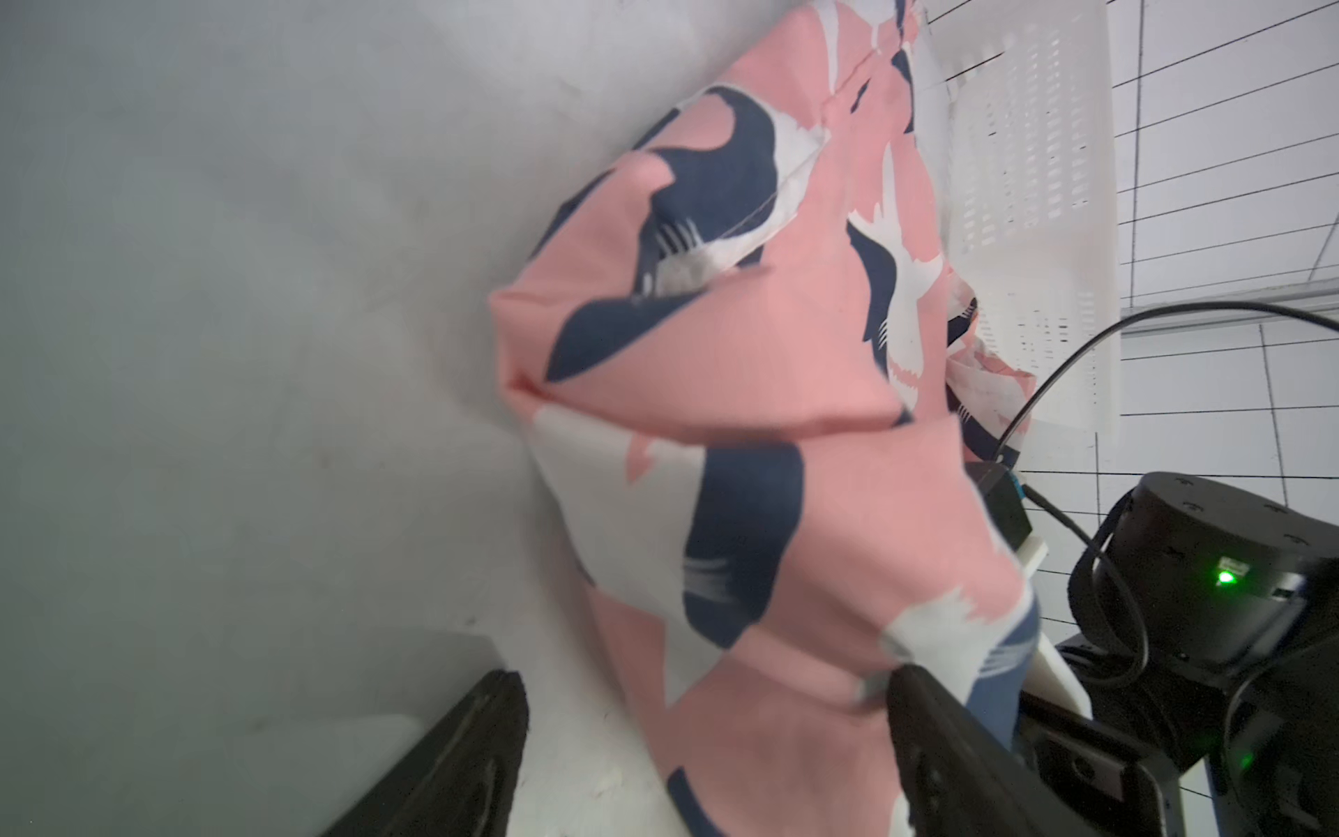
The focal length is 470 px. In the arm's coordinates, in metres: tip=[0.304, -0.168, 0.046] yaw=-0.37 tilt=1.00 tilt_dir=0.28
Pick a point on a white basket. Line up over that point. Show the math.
White basket: at (1029, 120)
Where the gripper would land: (672, 679)
Error right in the picture: about 0.341 m
Error up in the picture: about 0.269 m
Picture right, in the arm's axes = (cos(yaw), sin(yaw)) = (cos(-0.37), sin(-0.37)) = (0.932, -0.362)
Picture up, in the arm's axes = (-sin(yaw), cos(yaw)) = (0.362, 0.932)
Move = error right * picture right + error up * picture up = 0.341 * (0.932, -0.362) + 0.269 * (0.362, 0.932) = (0.415, 0.127) m
Goal = tip + move = (0.304, -0.168) + (0.415, 0.127) = (0.719, -0.041) m
Length of the move = sqrt(0.415^2 + 0.127^2) = 0.434 m
Lined up before the move (within 0.02 m)? 0.434 >= 0.02, so no
